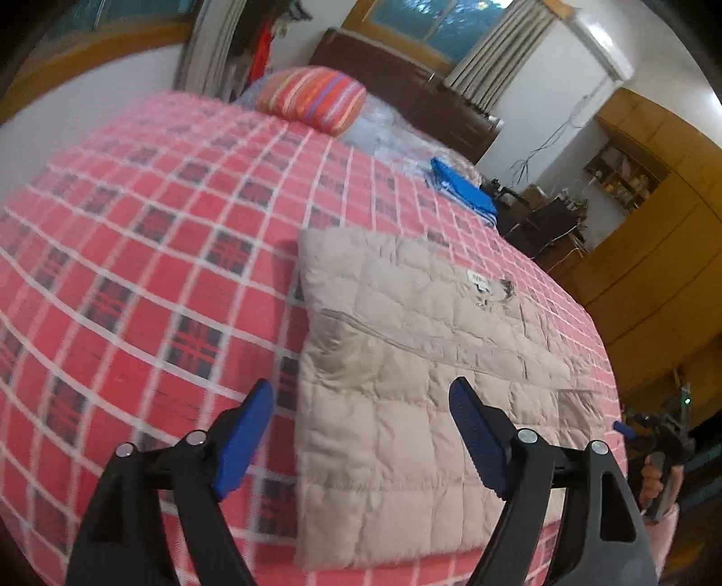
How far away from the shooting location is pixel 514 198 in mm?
2203

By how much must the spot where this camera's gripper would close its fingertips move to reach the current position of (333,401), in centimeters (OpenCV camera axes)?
(-2.0, 3.3, 5.8)

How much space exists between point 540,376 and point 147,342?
0.44m

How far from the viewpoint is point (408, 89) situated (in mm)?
1858

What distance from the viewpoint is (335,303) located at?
23.7 cm

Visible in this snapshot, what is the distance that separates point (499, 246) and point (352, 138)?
107.8 cm

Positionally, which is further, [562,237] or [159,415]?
[562,237]

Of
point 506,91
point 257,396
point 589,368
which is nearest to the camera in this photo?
point 257,396

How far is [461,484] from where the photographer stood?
19.6 centimetres

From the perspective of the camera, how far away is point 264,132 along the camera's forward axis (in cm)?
40.6

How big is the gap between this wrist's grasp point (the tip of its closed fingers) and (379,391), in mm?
89

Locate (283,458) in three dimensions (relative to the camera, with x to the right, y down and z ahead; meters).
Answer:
(-0.059, 0.115, 0.180)

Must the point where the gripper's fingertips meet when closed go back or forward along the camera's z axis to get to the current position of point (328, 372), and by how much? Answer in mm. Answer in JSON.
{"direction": "forward", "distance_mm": 68}

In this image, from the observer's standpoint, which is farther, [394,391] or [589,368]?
[589,368]

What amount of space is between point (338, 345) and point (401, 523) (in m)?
0.15

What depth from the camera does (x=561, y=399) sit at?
1.013 ft

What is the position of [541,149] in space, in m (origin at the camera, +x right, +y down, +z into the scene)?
(1.856, -1.615, 2.076)

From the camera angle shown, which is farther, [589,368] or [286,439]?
[589,368]

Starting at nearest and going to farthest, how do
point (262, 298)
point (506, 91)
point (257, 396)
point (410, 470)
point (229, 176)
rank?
point (257, 396) → point (410, 470) → point (262, 298) → point (229, 176) → point (506, 91)

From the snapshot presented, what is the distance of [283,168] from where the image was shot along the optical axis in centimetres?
36.4

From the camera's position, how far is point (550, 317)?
513 millimetres

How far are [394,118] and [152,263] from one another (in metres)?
2.24

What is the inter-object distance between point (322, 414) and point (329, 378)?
1.07 inches

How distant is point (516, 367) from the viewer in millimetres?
289

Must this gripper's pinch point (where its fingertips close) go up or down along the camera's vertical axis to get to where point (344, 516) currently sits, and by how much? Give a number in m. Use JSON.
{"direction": "down", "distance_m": 0.103}

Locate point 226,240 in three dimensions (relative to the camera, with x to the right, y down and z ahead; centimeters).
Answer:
(-14.0, -6.8, 25.7)

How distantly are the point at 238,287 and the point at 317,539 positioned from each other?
217 millimetres
